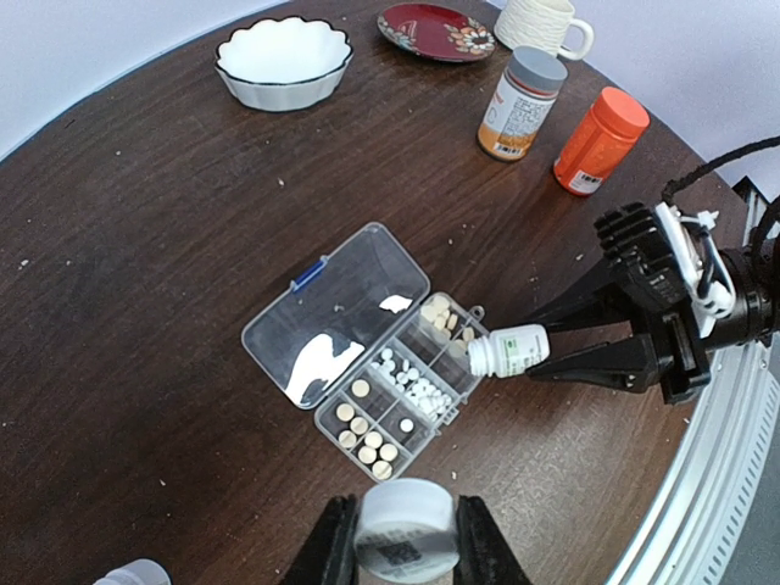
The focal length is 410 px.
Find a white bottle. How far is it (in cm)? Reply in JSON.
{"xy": [502, 354], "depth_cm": 23.4}
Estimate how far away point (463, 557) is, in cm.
7.8
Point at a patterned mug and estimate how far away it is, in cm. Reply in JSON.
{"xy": [534, 23], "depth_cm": 43.7}
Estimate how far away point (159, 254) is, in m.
0.285
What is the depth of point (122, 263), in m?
0.276
